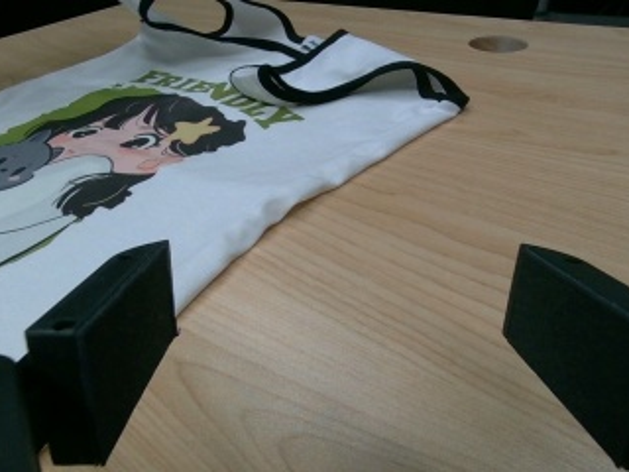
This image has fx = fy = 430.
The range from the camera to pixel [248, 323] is 15.9 cm.
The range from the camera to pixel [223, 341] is 15.3 cm.
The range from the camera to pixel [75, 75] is 38.0 cm.
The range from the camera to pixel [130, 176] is 23.5 cm.
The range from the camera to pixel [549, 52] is 36.2 cm.
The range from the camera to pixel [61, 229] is 20.7 cm.
